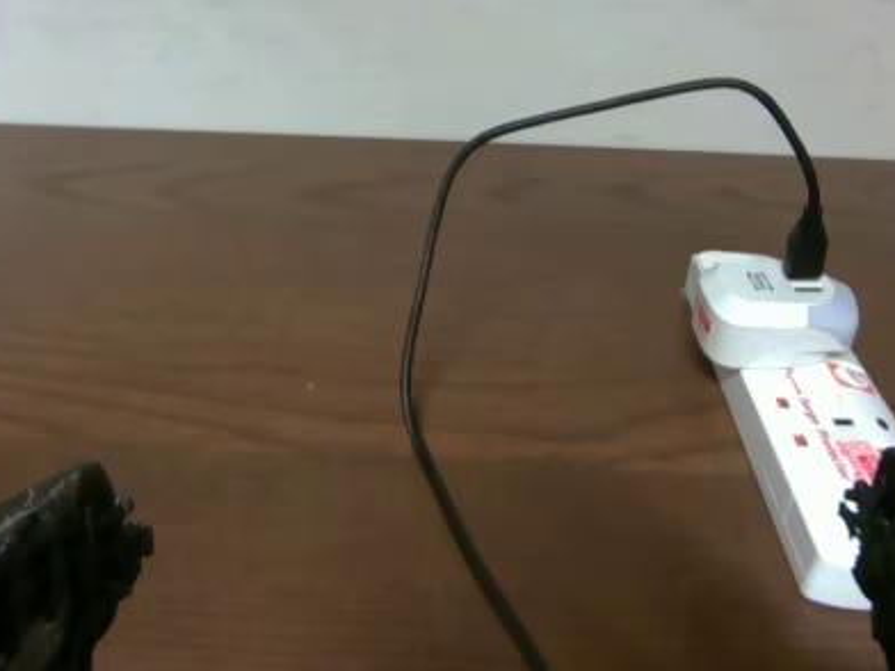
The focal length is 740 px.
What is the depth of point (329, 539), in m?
0.282
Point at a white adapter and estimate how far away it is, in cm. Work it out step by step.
Location: (775, 325)
Edge pixels: (744, 447), (877, 392)
Size in the image = sqrt((877 - 744)**2 + (447 - 392)**2) = 144 px
Real size ~ 6.2 cm
Depth = focal length * real size / size in the image = 740 * 6.2 / 144 = 31.9 cm
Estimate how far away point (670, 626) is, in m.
0.254
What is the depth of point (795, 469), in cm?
28.4
